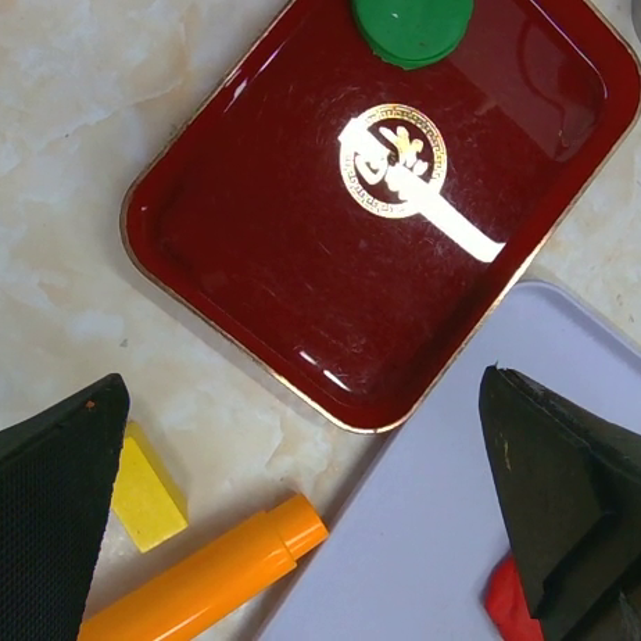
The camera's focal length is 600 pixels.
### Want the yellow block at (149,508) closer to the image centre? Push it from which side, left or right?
left

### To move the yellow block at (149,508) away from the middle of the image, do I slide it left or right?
left

